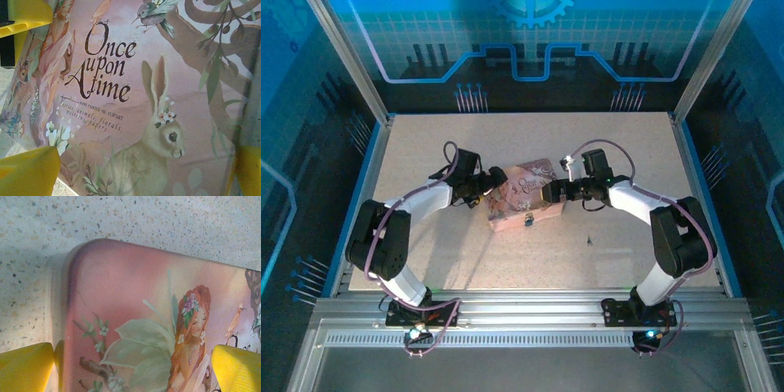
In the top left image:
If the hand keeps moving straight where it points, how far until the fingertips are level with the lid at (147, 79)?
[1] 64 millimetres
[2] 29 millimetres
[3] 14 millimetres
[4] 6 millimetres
2
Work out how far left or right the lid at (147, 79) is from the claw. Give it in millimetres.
1 millimetre to the right.
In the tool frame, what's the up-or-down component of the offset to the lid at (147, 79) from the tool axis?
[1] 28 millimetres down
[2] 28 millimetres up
2
